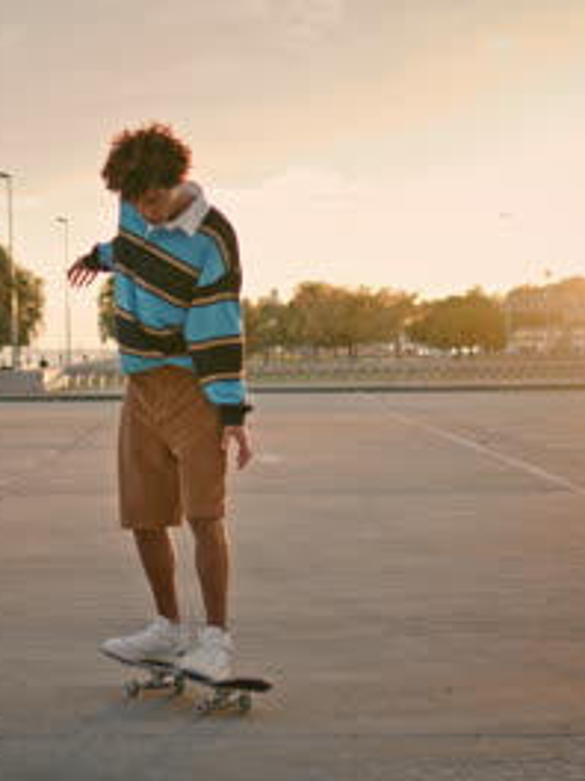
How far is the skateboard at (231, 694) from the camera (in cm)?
485.0
